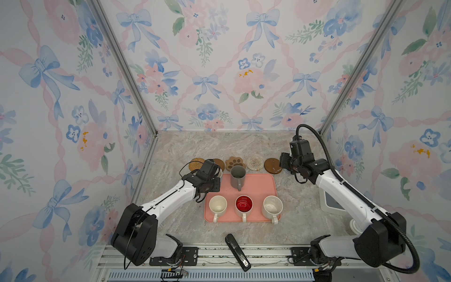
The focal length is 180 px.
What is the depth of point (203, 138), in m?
1.194
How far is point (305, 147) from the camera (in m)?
0.624
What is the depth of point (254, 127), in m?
1.250
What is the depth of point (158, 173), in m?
1.023
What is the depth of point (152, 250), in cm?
46.4
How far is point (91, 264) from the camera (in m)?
0.708
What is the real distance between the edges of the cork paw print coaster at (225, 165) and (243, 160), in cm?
11.0
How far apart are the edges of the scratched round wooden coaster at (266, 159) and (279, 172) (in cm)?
11.2
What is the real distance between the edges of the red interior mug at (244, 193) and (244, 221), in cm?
12.4
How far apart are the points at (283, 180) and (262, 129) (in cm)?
42.0
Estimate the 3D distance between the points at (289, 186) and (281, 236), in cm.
26.7
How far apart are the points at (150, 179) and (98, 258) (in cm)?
40.4
